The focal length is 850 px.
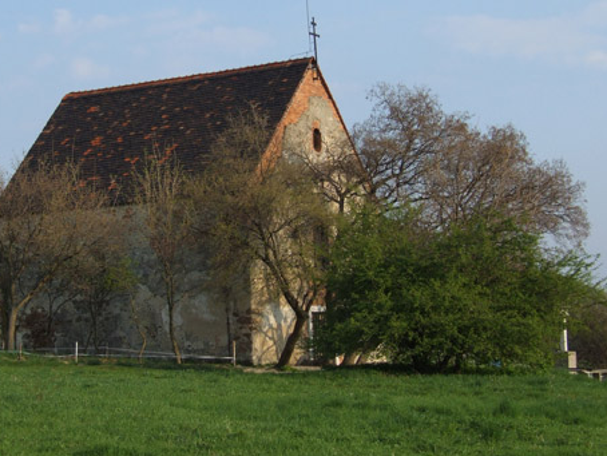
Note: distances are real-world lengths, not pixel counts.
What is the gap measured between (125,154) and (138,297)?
5335mm

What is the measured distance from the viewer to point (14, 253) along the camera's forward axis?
86.9ft

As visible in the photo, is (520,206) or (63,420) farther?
(520,206)

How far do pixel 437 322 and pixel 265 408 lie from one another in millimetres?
9387

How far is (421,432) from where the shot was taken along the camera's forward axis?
1112 centimetres

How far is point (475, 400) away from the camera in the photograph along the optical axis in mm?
14902

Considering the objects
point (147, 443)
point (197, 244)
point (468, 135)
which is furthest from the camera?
point (468, 135)

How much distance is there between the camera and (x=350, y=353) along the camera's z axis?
23523mm

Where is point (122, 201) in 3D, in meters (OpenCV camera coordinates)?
(-6.08, -0.90, 28.39)

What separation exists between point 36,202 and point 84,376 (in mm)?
8931

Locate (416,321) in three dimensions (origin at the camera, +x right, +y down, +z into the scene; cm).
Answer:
(287, 239, 2195)

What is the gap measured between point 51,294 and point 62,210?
4.04 meters

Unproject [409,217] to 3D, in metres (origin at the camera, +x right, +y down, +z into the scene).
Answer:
(3.03, -0.30, 24.69)

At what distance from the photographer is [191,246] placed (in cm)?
2521

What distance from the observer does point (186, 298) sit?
27.6m

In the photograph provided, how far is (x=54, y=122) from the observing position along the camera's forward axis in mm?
32967

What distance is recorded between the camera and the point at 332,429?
11.1m

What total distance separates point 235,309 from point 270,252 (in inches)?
128

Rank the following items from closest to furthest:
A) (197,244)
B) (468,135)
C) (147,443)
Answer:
1. (147,443)
2. (197,244)
3. (468,135)

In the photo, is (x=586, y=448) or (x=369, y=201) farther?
(x=369, y=201)

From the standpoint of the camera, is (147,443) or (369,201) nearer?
(147,443)

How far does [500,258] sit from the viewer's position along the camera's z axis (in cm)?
2340

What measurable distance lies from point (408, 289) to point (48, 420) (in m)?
12.7
